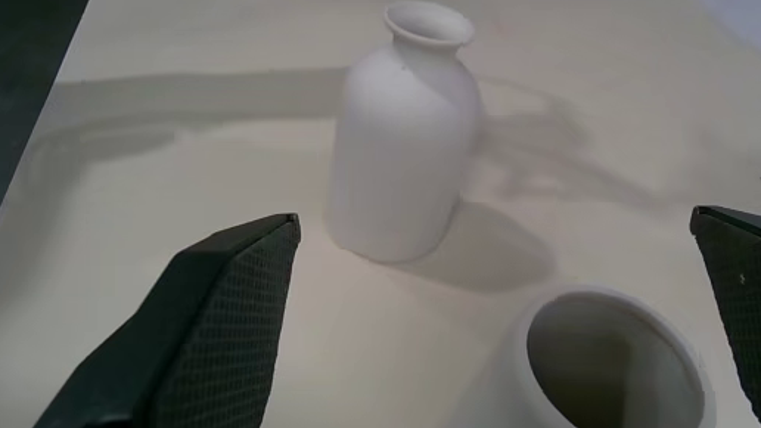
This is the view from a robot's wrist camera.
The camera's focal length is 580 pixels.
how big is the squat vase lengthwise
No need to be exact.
14 cm
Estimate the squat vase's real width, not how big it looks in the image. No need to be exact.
7 cm
